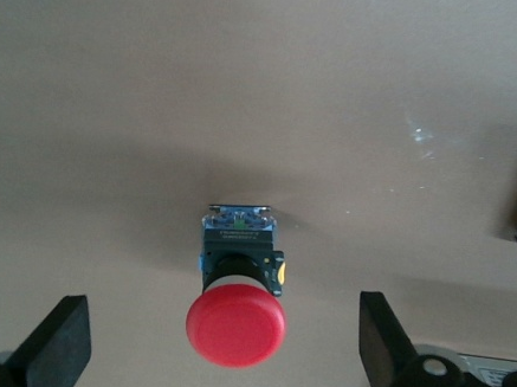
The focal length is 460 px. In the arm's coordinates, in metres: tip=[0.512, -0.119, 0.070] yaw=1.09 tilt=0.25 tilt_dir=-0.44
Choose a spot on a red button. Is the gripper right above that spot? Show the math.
Red button: at (234, 321)
Going straight down, the gripper lands at: (228, 285)
Gap right in the image ≈ 0.002 m
Gap up in the image ≈ -0.012 m
Image right, in the arm's axes = (cos(yaw), sin(yaw)) = (cos(1.09), sin(1.09)) = (0.462, 0.887)
Image up, in the arm's axes = (-sin(yaw), cos(yaw)) = (-0.887, 0.462)
Move = gap right × image right + gap up × image up = 0.002 × (0.462, 0.887) + (-0.012) × (-0.887, 0.462) = (0.012, -0.004) m
Goal = tip + move = (0.512, -0.119) + (0.012, -0.004) = (0.524, -0.123) m
Distance to move = √(0.012² + (-0.004)²) = 0.013 m
Lined up (within 0.02 m)? 0.013 < 0.02, so yes
